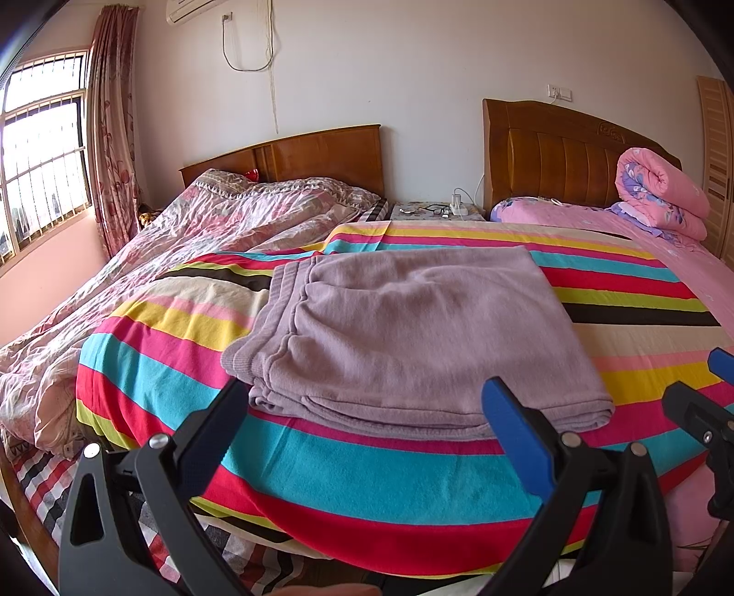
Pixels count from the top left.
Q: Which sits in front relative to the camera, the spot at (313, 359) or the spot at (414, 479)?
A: The spot at (414, 479), by the look of it.
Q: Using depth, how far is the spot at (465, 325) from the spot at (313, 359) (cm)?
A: Approximately 13.7 centimetres.
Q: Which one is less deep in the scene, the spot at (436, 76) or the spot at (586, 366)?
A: Going with the spot at (586, 366).
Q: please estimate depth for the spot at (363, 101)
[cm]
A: About 136.8 centimetres.
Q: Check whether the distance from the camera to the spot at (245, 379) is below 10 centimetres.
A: No.
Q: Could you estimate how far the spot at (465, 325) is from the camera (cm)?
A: 24.5 centimetres.
